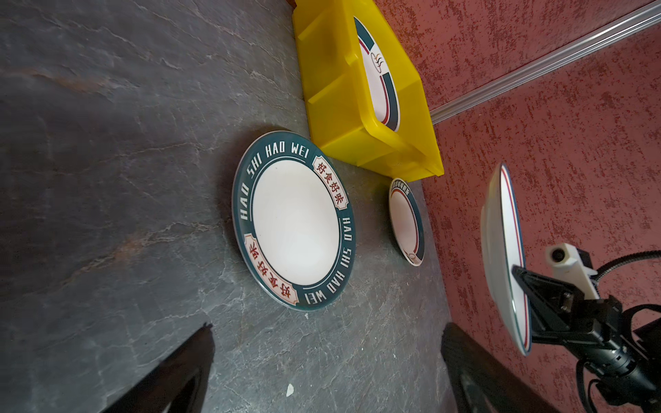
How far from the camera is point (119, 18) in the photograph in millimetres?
174

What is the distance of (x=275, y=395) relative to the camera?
199 millimetres

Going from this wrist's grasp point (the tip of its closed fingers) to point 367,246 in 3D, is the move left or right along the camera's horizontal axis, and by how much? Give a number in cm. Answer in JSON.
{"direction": "right", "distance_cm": 6.4}

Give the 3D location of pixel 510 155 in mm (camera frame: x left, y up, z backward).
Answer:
(-531, 134, -673)

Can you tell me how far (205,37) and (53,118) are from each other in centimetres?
14.9

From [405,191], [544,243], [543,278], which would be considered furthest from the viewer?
[544,243]

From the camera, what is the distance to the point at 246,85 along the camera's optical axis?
25.7 cm

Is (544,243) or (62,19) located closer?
(62,19)

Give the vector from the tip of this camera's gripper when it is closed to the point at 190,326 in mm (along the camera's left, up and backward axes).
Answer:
(97, -30, -68)

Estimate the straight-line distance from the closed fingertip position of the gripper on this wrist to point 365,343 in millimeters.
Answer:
259

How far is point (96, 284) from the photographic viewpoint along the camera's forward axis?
132mm

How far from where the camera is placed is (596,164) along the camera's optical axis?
568 mm

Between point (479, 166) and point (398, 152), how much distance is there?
508 mm

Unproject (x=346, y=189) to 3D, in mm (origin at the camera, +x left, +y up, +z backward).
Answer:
(-30, 23, -370)

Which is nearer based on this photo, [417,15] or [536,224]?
[417,15]

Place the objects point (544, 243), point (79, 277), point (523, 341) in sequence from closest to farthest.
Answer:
point (79, 277) < point (523, 341) < point (544, 243)

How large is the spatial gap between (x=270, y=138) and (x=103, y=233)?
0.489 ft

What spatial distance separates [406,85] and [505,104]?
0.350m

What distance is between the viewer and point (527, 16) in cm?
49.2

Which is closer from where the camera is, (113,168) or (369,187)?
(113,168)

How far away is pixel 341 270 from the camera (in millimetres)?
288

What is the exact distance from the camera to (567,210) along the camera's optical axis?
1.940ft

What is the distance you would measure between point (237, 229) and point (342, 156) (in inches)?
8.19

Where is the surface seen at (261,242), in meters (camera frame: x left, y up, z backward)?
(0.062, -0.033, -0.214)

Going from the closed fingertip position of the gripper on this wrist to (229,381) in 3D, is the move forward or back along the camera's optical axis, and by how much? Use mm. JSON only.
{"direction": "forward", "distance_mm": 78}

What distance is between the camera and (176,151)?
183 mm

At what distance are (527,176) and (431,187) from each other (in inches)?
10.01
